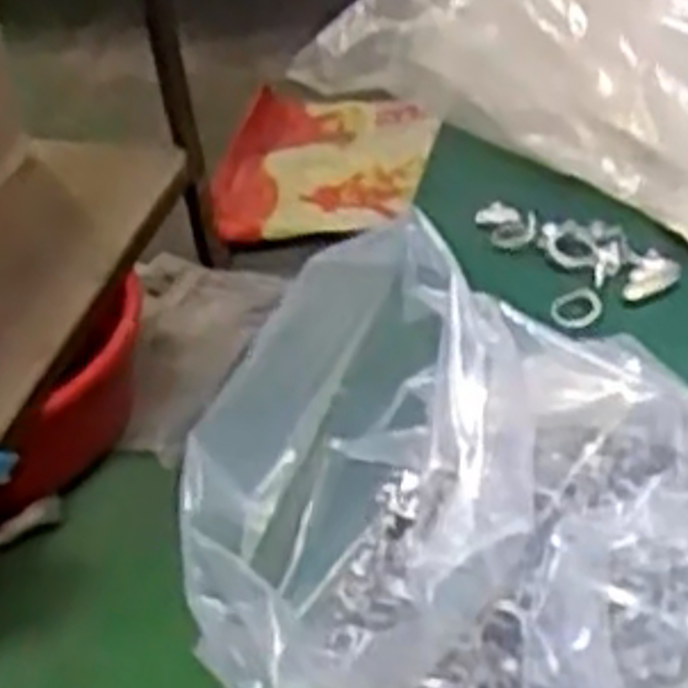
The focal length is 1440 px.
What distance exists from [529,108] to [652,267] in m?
0.118

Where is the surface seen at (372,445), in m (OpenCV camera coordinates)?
(0.010, 0.036, 0.515)

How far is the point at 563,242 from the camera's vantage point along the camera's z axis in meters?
0.649

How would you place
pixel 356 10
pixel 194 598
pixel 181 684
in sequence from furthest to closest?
pixel 181 684, pixel 356 10, pixel 194 598

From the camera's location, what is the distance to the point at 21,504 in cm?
160.1

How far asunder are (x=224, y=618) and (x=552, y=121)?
0.349m

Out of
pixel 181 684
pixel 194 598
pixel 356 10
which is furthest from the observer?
pixel 181 684

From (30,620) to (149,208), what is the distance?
53.2 cm

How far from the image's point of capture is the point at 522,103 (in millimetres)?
701

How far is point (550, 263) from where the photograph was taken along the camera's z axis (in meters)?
0.648

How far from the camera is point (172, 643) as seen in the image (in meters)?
1.456

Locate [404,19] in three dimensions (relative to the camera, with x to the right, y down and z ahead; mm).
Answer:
(31, -170, 771)

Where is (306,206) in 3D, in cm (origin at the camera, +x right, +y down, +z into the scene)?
(-5.5, -20.0, 211.7)

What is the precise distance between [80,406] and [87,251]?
0.199m

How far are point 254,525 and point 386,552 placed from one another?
0.158 ft

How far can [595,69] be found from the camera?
0.680 m

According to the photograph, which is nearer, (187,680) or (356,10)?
(356,10)

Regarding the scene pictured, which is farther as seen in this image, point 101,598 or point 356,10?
point 101,598

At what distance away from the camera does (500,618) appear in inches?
17.24

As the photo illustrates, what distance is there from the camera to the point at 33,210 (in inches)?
71.57

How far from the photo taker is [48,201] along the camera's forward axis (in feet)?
5.980

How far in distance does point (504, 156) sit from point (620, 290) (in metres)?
0.126
